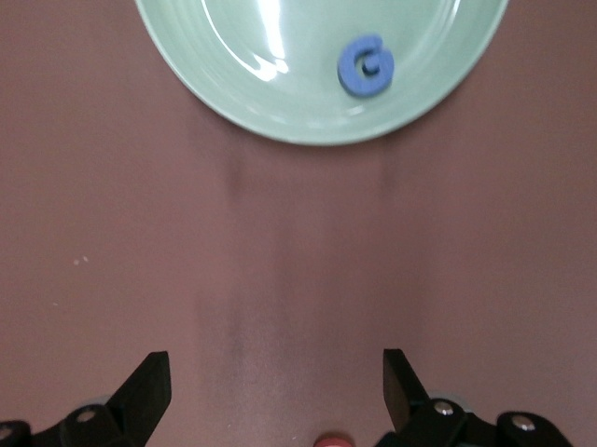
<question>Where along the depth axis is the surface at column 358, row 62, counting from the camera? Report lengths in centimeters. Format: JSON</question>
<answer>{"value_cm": 20.7}</answer>
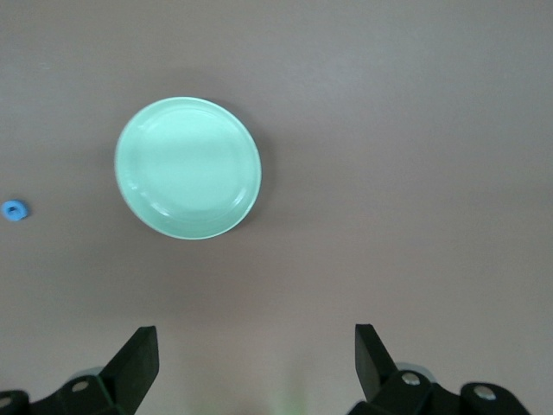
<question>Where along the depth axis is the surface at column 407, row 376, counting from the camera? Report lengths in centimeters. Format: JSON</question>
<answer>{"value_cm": 10.4}</answer>
